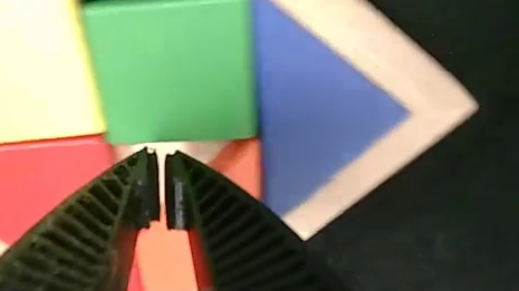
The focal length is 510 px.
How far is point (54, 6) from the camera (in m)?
0.115
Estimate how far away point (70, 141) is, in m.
0.132
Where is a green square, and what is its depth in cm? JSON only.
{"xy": [171, 51], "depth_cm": 11.6}
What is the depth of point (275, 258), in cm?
9.3
